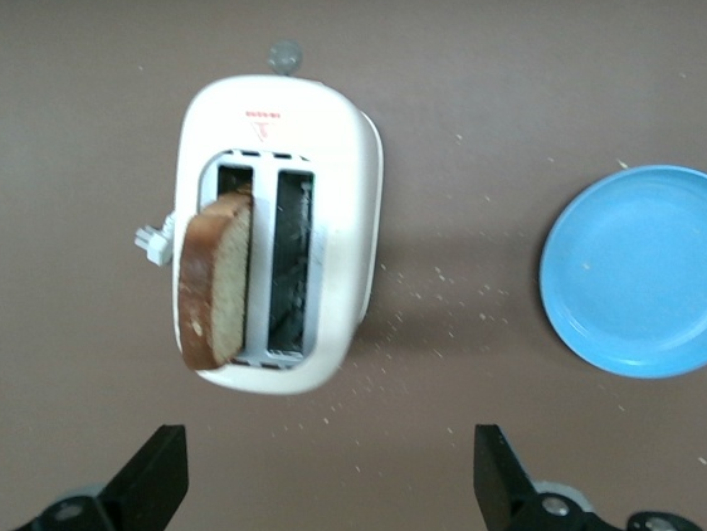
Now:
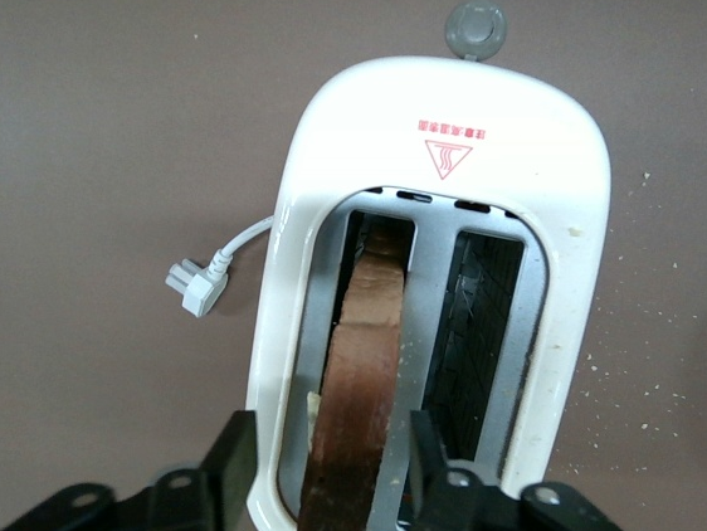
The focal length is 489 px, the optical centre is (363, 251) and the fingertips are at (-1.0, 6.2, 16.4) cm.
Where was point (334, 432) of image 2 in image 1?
[189, 254]
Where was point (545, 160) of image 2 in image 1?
[315, 126]
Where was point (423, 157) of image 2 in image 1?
[250, 131]
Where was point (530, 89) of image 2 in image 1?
[306, 87]
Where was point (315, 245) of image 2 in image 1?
[199, 188]
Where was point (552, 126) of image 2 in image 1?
[318, 106]
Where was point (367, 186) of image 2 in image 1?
[223, 150]
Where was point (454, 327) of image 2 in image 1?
[291, 234]
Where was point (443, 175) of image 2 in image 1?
[262, 139]
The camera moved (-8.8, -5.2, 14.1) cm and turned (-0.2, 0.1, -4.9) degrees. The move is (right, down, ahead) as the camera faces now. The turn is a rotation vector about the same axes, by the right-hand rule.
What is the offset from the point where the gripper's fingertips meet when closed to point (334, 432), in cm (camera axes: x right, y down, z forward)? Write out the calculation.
In image 1: (189, 254)
Lens distortion: small
Without the rotation = (189, 254) rotated by (0.2, -0.1, 4.9) degrees = (188, 237)
Parallax in y = 237 − 432 = -195 px
Pixels from centre = 237 − 251 = -14 px
Depth = (focal length × move down − pixels from centre × move ahead) / parallax = (489 × (-5.2) − (-14) × 14.1) / (-195) = (-2542.8 − (-197.4)) / (-195) = -2345.4 / (-195) = 12.0 cm
Right of the camera = (x − centre x) × depth / focal length = (334 − 363) × 12.0 / 489 = -0.7 cm
Down from the camera = (y − centre y) × depth / focal length = (432 − 251) × 12.0 / 489 = 4.4 cm
From the fingertips = (right, down, depth) − fingertips = (-0.7, 4.4, 12.0) − (-1.0, 6.2, 16.4) = (0.3, -1.8, -4.4) cm
Would the fingertips close on that exact spot? no
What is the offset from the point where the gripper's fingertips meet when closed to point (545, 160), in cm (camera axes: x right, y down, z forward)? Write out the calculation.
In image 1: (315, 126)
Lens distortion: small
Without the rotation = (315, 126) rotated by (0.2, -0.1, 4.9) degrees = (325, 120)
Parallax in x = 325 − 545 = -220 px
Pixels from centre = 325 − 363 = -38 px
Depth = (focal length × move right − pixels from centre × move ahead) / parallax = (489 × (-8.8) − (-38) × 14.1) / (-220) = (-4303.2 − (-535.8)) / (-220) = -3767.4 / (-220) = 17.1 cm
Right of the camera = (x − centre x) × depth / focal length = (545 − 363) × 17.1 / 489 = 6.4 cm
Down from the camera = (y − centre y) × depth / focal length = (160 − 251) × 17.1 / 489 = -3.2 cm
From the fingertips = (right, down, depth) − fingertips = (6.4, -3.2, 17.1) − (-1.0, 6.2, 16.4) = (7.4, -9.4, 0.7) cm
Would the fingertips close on that exact spot? no
